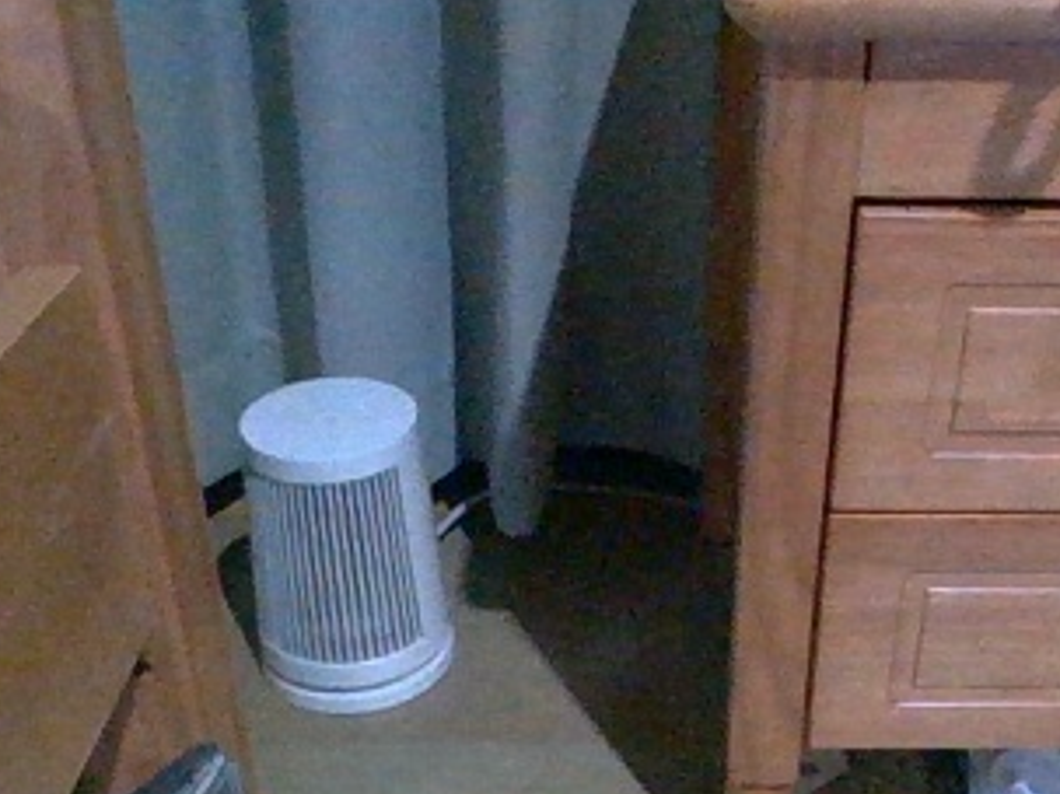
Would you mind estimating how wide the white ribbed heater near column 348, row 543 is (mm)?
approximately 119 millimeters
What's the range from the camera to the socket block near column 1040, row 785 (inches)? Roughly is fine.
approximately 34 inches
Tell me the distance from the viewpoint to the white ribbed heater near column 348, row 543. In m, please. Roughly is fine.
approximately 0.86 meters
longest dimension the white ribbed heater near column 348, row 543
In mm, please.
approximately 220 millimeters
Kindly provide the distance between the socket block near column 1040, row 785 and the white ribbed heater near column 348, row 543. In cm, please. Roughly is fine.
approximately 45 centimeters
